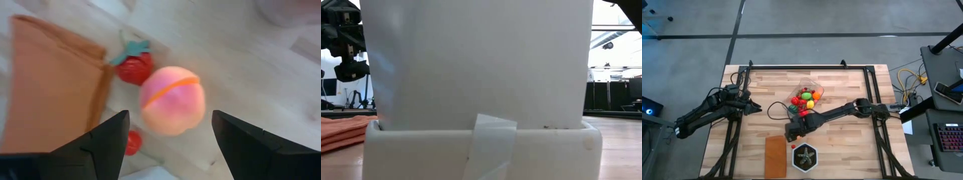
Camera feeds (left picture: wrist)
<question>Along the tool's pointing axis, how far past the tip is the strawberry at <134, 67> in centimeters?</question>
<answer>3.1 centimeters.</answer>
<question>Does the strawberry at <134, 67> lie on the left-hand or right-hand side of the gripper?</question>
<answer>Left.</answer>
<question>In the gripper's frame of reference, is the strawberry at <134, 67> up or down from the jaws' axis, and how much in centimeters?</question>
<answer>2.6 centimeters up.</answer>
